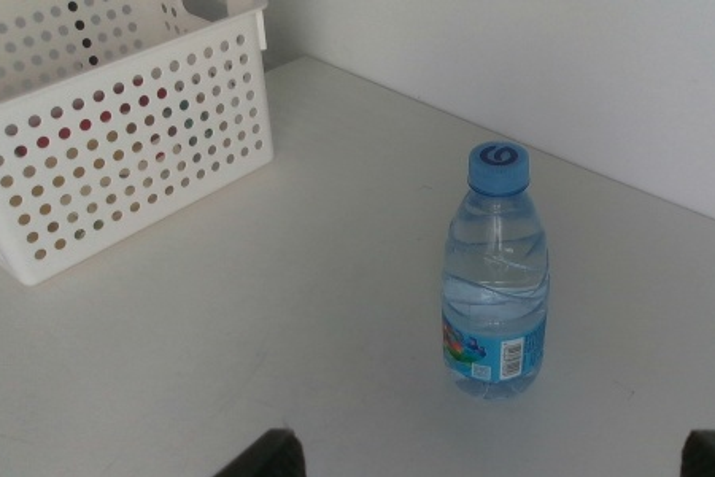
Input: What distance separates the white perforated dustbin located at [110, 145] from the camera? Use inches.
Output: About 20.8 in from the camera.
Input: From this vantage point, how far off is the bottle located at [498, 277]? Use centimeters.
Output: Approximately 38.4 cm.
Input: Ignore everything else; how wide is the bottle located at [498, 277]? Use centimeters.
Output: Just about 5.9 cm.
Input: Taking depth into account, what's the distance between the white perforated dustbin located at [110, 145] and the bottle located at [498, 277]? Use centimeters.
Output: approx 32.6 cm
